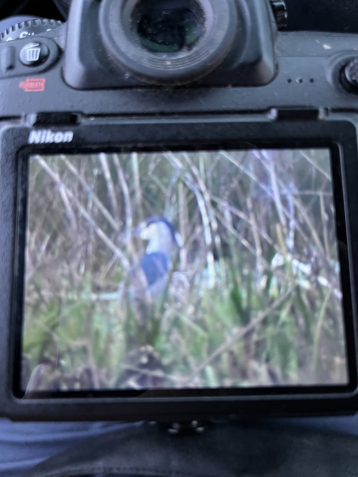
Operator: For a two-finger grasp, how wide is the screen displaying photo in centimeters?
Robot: ~6.5 cm
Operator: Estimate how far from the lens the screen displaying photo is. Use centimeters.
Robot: ~13.7 cm
